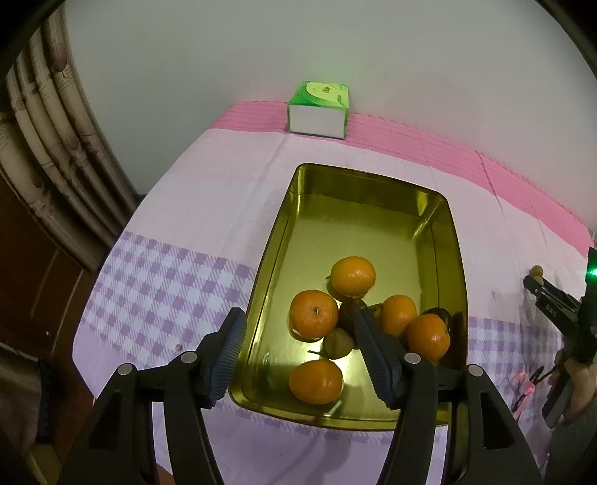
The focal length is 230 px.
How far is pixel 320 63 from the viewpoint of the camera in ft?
1.078

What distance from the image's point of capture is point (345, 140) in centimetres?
34.3

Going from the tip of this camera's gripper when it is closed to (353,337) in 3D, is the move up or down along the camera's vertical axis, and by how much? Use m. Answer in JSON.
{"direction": "down", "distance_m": 0.031}

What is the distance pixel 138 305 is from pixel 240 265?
123 millimetres

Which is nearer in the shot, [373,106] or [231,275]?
[231,275]

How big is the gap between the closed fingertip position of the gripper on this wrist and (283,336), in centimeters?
6.9

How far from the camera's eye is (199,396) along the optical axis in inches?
2.44

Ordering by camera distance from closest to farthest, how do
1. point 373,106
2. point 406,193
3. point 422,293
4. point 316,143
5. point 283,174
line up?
point 422,293 → point 406,193 → point 283,174 → point 316,143 → point 373,106

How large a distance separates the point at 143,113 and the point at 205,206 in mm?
556

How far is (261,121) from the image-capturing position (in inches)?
14.79

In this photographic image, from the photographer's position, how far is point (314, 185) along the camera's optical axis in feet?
0.833

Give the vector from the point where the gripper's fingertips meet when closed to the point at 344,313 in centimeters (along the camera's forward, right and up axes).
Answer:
(3.9, 3.5, -1.0)

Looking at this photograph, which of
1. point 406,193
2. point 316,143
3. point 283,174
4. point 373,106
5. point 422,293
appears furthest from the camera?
point 373,106

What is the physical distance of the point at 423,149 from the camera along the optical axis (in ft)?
1.129

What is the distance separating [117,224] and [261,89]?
86.2 cm

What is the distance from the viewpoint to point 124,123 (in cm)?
51.4

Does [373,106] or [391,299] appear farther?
[373,106]

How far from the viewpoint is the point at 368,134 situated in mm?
356

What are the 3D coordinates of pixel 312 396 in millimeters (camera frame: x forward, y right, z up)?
(138, 9, -98)

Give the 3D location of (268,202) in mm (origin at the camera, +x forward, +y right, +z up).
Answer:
(264, -36, 60)

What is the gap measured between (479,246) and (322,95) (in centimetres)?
32.6

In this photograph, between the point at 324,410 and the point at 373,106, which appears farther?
the point at 373,106

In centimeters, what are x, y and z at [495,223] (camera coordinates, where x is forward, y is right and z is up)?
(26.4, 30.8, 4.8)

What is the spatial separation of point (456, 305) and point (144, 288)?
1.012 ft

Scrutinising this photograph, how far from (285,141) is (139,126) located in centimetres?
57.3

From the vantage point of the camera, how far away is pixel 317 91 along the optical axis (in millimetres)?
319

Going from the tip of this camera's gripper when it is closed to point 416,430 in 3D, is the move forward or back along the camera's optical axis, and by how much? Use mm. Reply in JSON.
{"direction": "back", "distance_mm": 88}
